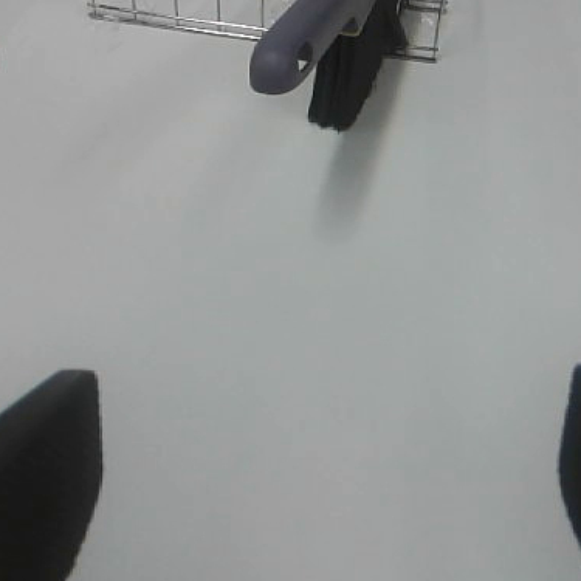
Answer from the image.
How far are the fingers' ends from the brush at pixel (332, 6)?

about 14.4 in

